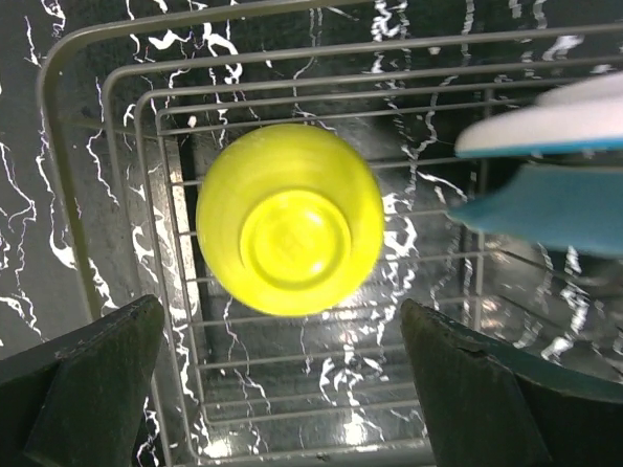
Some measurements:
[request] If I flick the teal scalloped plate seen at (550, 204) sideways toward whichever left-or-right border of the image is closest, does it go right or left?
[reply] Right.
[request] Dragging the teal scalloped plate seen at (550, 204) to the right in the image: away from the centre or toward the centre?
[reply] Away from the centre.
